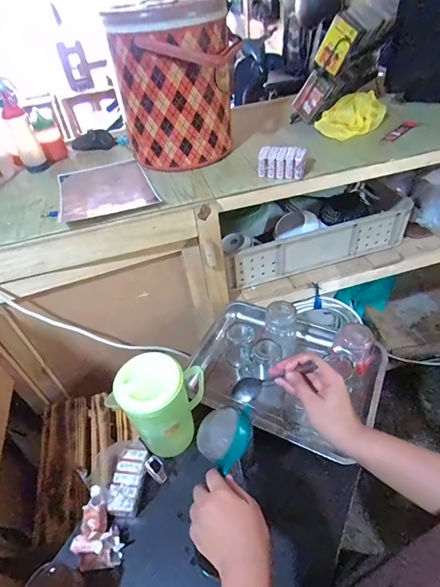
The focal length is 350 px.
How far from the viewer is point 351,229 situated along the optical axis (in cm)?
98.2

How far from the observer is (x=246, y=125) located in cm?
128.6

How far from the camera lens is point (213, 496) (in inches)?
16.65

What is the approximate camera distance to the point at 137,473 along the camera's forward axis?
2.044 feet

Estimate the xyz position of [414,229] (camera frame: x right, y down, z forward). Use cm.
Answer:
(61.0, -20.1, 110.1)

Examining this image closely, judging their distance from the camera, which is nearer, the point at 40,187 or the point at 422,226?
the point at 40,187

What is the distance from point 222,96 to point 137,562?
0.94 metres

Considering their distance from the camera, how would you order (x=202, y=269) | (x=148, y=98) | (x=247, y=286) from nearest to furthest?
(x=148, y=98) → (x=202, y=269) → (x=247, y=286)

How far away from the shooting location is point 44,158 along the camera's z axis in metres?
0.97

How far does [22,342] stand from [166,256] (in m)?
0.42

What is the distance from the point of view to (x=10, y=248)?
0.72 metres

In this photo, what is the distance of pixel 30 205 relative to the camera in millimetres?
826

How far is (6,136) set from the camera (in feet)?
3.10

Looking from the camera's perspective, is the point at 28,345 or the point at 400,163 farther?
the point at 28,345

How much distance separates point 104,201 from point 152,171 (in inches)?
7.05

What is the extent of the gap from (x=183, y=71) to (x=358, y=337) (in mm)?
654

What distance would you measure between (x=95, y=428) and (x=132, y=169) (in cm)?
65.7

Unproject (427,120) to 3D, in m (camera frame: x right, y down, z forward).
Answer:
(0.553, -0.461, 0.936)

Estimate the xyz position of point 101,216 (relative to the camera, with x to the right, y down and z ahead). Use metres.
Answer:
(-0.253, -0.165, 0.751)

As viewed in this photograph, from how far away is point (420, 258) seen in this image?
1082 millimetres

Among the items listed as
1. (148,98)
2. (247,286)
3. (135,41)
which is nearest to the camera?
(135,41)

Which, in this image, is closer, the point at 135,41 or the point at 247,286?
the point at 135,41

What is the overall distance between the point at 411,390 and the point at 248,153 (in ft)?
3.81
